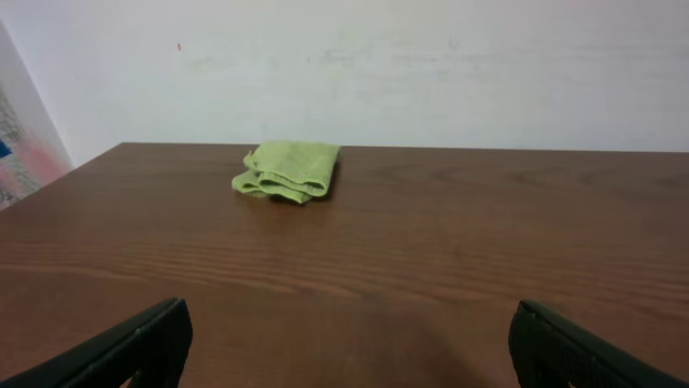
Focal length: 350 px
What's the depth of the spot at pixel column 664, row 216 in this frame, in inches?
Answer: 16.1in
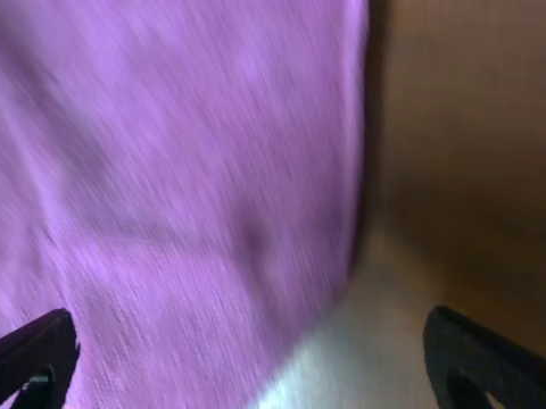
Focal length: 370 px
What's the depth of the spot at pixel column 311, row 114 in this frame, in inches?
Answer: 4.9in
